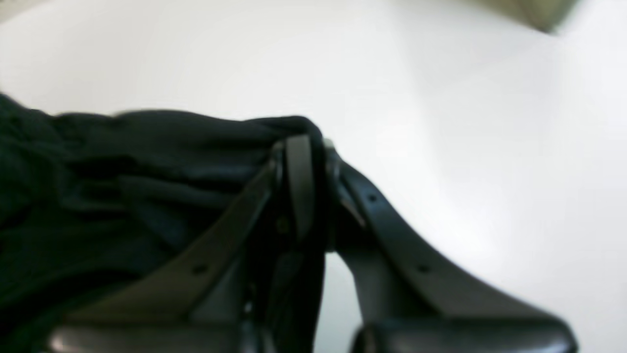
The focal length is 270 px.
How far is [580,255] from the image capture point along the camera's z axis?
20.1 centimetres

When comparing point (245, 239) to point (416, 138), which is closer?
point (245, 239)

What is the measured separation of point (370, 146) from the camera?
0.816ft

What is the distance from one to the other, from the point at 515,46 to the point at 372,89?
0.18m

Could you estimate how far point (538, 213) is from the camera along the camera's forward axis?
0.22m

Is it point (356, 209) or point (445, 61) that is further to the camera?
point (445, 61)

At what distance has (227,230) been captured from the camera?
70mm

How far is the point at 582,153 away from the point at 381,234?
0.28 meters

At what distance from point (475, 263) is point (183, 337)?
22.0 centimetres

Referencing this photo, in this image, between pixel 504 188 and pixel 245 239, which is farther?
pixel 504 188

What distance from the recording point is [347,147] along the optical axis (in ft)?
0.82

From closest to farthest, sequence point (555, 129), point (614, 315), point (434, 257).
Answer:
point (434, 257), point (614, 315), point (555, 129)

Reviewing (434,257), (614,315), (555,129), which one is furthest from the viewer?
(555,129)

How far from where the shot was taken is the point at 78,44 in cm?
32.3

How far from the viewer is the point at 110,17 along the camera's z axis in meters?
0.34

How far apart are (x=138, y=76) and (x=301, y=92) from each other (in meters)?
0.18

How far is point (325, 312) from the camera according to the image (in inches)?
7.43

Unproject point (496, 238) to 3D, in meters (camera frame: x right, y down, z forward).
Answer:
(0.142, 0.048, 0.208)

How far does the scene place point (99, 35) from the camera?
329 millimetres

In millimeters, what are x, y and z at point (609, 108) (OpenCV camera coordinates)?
(293, -68, 261)

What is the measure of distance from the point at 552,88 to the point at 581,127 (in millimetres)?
50

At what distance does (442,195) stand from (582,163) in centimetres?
13.3

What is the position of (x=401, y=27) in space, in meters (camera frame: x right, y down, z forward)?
(0.105, -0.180, 0.321)
